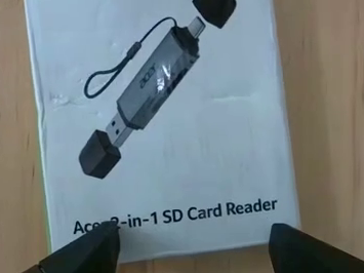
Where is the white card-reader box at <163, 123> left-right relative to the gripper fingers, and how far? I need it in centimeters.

Left by 1.3 cm.

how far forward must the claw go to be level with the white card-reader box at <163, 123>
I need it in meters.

0.015 m.

